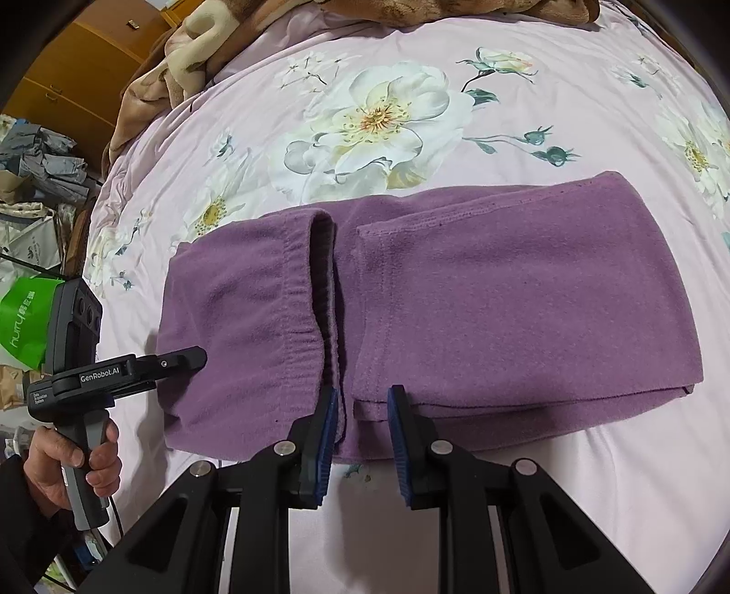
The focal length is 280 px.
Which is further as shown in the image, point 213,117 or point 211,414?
point 213,117

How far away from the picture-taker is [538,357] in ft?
0.38

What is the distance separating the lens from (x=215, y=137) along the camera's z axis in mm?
316

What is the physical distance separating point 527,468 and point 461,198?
14.4cm

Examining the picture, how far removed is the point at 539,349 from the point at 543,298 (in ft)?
0.08

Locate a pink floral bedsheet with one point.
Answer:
(410, 64)

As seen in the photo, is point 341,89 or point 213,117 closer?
point 341,89

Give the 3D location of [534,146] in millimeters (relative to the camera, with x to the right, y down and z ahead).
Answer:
(131, -132, 153)

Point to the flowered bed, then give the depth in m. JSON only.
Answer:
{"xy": [365, 533], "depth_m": 0.146}

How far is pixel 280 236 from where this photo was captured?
169mm

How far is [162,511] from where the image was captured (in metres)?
0.05

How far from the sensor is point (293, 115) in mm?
259

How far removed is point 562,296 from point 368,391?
114 mm

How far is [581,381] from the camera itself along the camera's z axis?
0.10 m

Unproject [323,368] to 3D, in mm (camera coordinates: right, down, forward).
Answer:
(-22, 27, 155)

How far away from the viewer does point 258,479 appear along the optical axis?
6.4 centimetres

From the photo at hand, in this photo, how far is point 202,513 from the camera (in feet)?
0.16

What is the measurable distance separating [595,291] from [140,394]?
1.499ft

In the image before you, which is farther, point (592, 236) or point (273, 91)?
point (273, 91)
